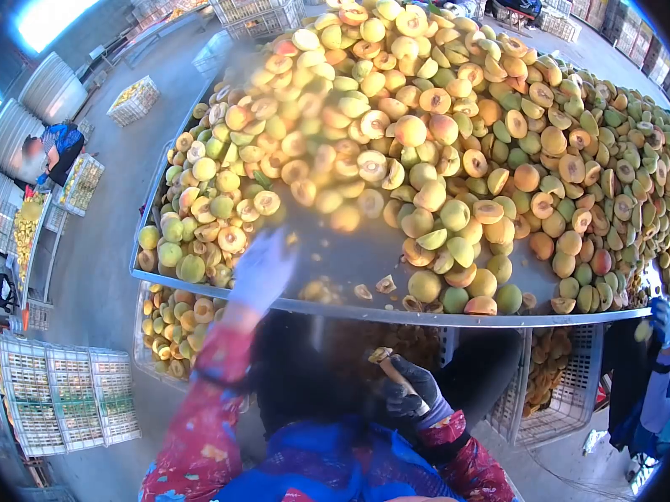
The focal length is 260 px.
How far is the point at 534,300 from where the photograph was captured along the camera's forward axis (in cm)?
40.4

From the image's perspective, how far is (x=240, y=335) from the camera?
0.33 meters

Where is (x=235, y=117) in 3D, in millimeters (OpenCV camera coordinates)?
(-238, -322, 524)

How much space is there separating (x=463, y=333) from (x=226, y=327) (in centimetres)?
49.7

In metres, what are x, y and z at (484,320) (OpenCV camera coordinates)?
(0.265, 0.123, 0.388)

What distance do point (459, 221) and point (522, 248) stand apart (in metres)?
0.20

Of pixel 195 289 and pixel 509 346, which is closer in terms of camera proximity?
pixel 509 346

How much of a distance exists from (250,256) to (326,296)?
7.30 inches

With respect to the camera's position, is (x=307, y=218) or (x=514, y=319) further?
(x=307, y=218)

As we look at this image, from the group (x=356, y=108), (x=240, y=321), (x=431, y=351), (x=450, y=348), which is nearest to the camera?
(x=240, y=321)

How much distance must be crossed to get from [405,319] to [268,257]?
0.809 ft

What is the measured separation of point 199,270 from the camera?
49.8cm

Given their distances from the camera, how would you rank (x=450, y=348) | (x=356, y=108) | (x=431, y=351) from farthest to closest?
(x=431, y=351), (x=450, y=348), (x=356, y=108)

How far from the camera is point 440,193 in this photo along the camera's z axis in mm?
443

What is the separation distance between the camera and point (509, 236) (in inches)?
16.82

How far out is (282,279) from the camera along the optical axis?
1.187ft

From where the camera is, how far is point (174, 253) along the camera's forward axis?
527mm

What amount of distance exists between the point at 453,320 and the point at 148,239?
73.4 cm

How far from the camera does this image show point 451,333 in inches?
21.44

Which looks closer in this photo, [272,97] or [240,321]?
[240,321]

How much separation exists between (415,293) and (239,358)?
320 millimetres

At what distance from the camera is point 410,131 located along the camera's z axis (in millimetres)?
433

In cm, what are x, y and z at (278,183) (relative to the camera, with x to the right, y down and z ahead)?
(-14.0, -16.7, 61.1)
